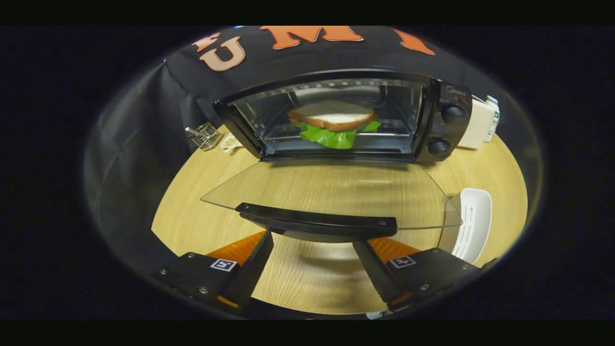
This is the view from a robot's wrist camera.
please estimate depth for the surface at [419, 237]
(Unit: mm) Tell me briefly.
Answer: Estimated at 161 millimeters.
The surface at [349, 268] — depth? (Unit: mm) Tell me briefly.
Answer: 169 millimeters from the camera.
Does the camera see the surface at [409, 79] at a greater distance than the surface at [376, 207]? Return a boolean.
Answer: false
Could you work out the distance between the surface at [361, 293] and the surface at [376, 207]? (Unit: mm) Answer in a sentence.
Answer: It's about 141 millimeters.
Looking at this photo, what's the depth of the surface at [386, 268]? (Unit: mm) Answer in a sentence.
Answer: Its depth is about 71 millimeters.
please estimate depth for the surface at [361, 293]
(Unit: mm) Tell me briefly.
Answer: Looks like 141 millimeters.
